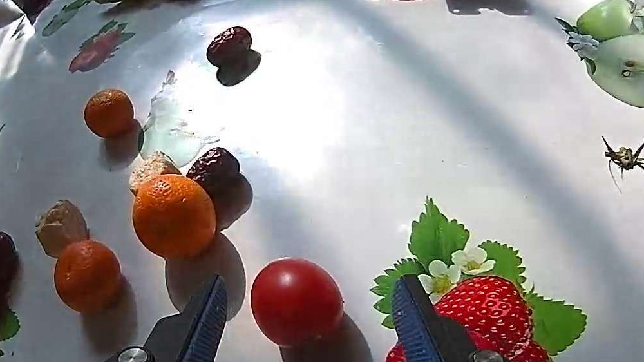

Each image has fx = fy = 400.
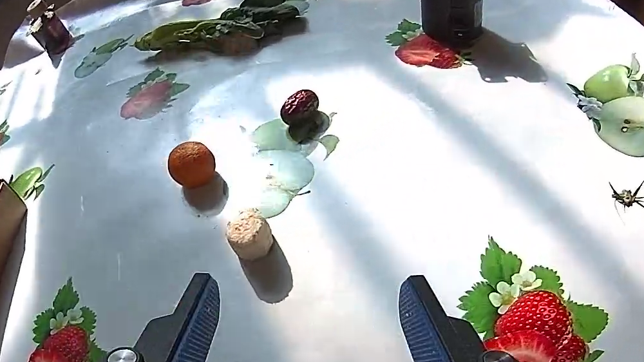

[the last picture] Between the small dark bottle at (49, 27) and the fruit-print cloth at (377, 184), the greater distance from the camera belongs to the small dark bottle.
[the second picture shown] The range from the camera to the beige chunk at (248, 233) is 20.3 centimeters.
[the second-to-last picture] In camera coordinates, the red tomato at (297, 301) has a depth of 11.3 centimeters.
